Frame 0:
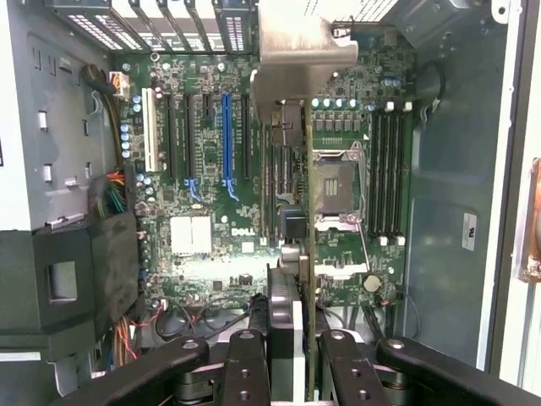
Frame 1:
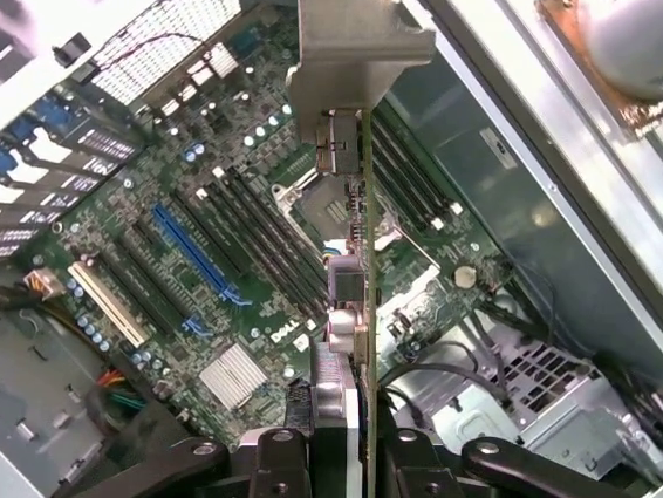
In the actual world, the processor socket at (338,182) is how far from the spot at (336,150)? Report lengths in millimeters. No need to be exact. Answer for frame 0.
The 3D distance between the processor socket at (338,182) and the spot at (336,150) comes to 36 mm.
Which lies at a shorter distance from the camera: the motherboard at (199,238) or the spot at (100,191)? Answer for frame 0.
From the camera's viewpoint, the closer of the motherboard at (199,238) and the spot at (100,191) is the spot at (100,191).
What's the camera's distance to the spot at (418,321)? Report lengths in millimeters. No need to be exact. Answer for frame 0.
Relative to the camera, the spot at (418,321) sits at a depth of 359 mm.
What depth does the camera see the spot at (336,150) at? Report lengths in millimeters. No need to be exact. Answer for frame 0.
The spot at (336,150) is at a depth of 368 mm.
